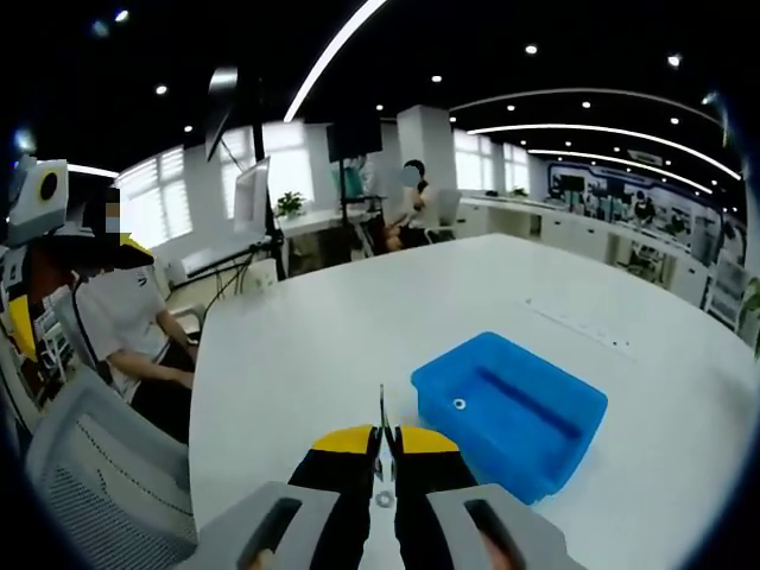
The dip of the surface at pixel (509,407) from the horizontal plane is 1 deg.
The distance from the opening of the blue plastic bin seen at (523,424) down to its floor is 0.048 metres.
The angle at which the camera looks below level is 22 deg.
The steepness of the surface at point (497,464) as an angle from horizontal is 90 deg.
